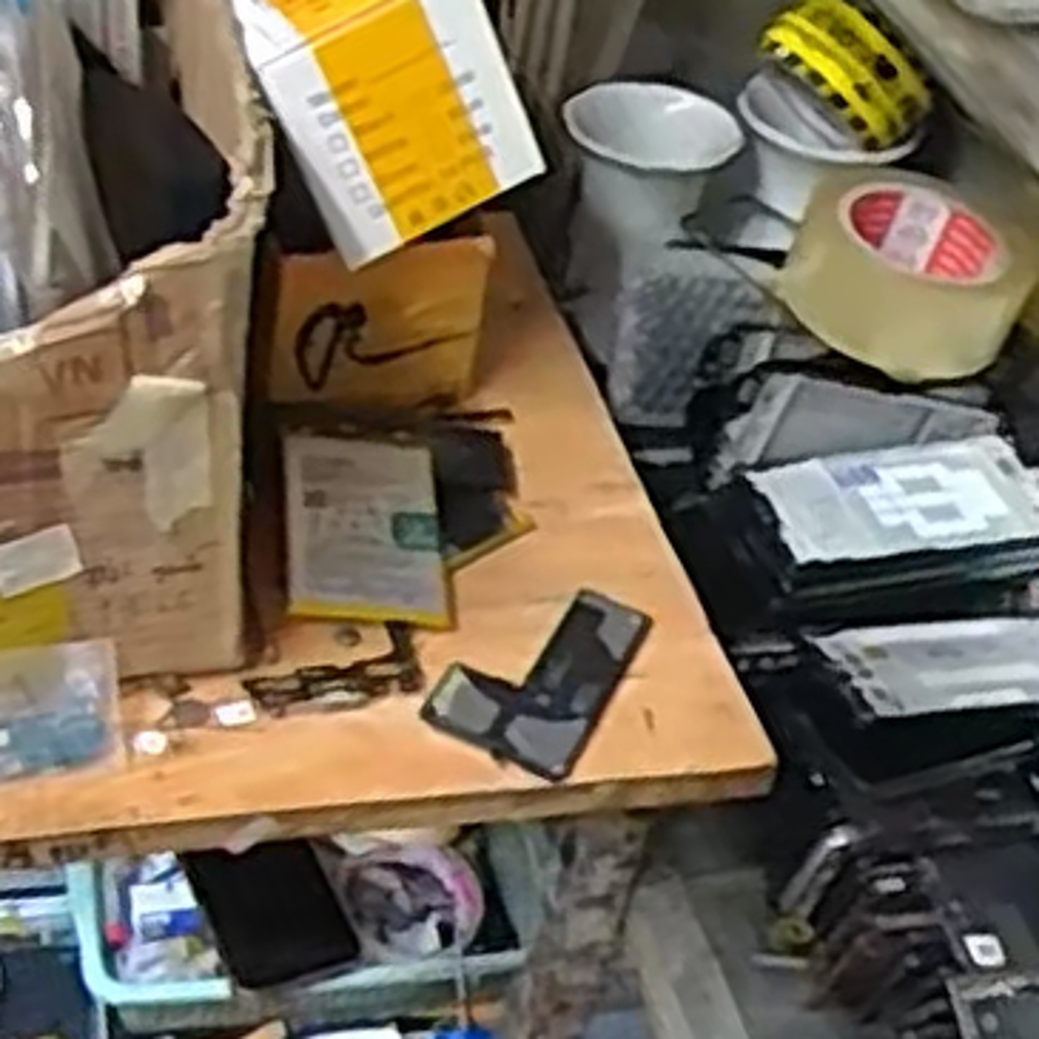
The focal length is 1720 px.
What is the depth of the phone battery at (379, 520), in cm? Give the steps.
Edges: (366, 438), (366, 622)
True size ~ 7.7 cm
Apparent size = 622 - 438 = 184 px
Depth = focal length * true size / apparent size = 1720 * 7.7 / 184 = 72.0 cm
